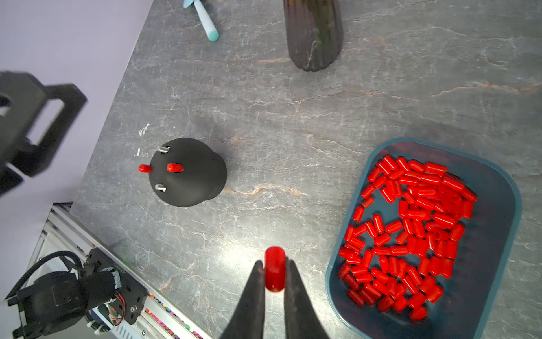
**Question:** How far does the camera sit from the spot at pixel [407, 319]?
**Answer:** 27.1 cm

**Question:** Quick one: how much further out is the spot at pixel [114, 93] than the spot at pixel [199, 87]?
**Answer:** 11.9 cm

**Question:** Next, the distance between the spot at pixel [407, 319] and the spot at pixel [63, 201].
**Answer:** 82.2 cm

**Question:** Estimate the distance that separates the spot at pixel [474, 316] and the spot at pixel [449, 21].
**Answer:** 40.3 cm

**Question:** ok so the spot at pixel [393, 255] and the spot at pixel [63, 201], which one is further away from the camera in this shot
**Answer:** the spot at pixel [63, 201]

**Question:** The spot at pixel [199, 87] to the spot at pixel [114, 93], how far?
**Answer:** 32.5 cm

**Question:** what is distance of the spot at pixel [449, 21] to the camera
**Answer:** 31.6 cm

**Question:** How far off is the spot at pixel [474, 316] from whoever took this picture?
**Answer:** 21.3 cm

